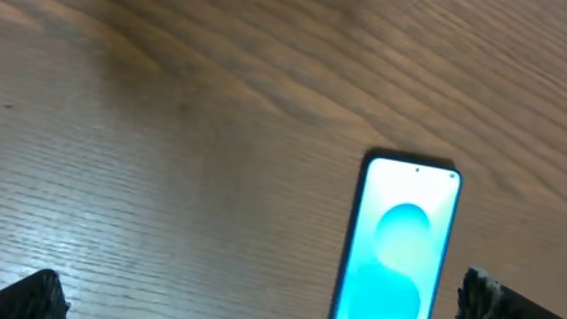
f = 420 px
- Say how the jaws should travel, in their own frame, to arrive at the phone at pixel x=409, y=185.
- Right 91 millimeters / down 65 millimeters / forward 162 millimeters.
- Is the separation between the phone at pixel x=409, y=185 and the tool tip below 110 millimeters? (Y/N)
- N.
